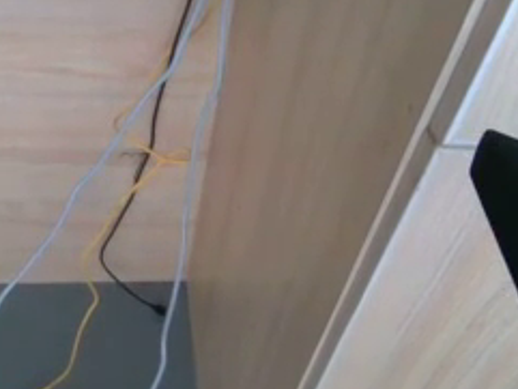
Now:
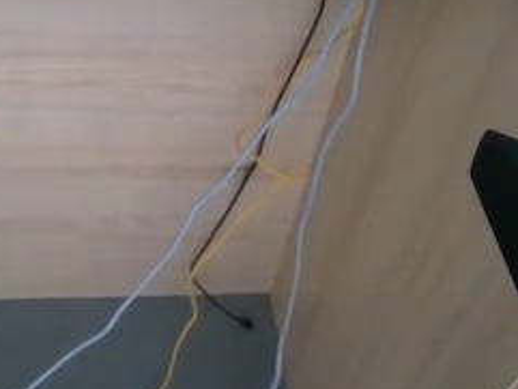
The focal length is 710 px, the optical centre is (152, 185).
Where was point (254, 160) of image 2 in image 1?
[147, 144]
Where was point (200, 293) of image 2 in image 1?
[110, 280]
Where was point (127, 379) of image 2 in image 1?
[33, 363]
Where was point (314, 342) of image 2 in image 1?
[208, 327]
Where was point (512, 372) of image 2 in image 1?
[313, 345]
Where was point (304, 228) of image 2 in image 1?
[202, 214]
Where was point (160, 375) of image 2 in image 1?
[66, 359]
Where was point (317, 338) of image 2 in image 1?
[209, 322]
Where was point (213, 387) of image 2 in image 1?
[118, 372]
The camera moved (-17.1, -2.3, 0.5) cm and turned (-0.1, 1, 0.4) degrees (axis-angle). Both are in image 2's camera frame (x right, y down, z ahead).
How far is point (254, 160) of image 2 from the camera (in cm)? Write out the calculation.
In image 1: (147, 144)
Lens distortion: small
Corrected for the turn = (147, 144) rotated by (0.1, -1, -0.4) degrees = (134, 143)
Disparity in x = 134 − 254 = -120 px
Pixels from centre = 134 − 152 = -18 px
Depth = (focal length × move right − pixels from centre × move ahead) / disparity = (710 × (-17.1) − (-18) × 0.5) / (-120) = (-12141 − (-9)) / (-120) = -12132 / (-120) = 101.1 cm
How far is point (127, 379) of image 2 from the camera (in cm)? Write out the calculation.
In image 1: (33, 363)
Lens distortion: small
Corrected for the turn = (33, 363) rotated by (0.1, -1, -0.4) degrees = (22, 363)
Disparity in x = 22 − 127 = -105 px
Pixels from centre = 22 − 152 = -130 px
Depth = (focal length × move right − pixels from centre × move ahead) / disparity = (710 × (-17.1) − (-130) × 0.5) / (-105) = (-12141 − (-65)) / (-105) = -12076 / (-105) = 115.0 cm
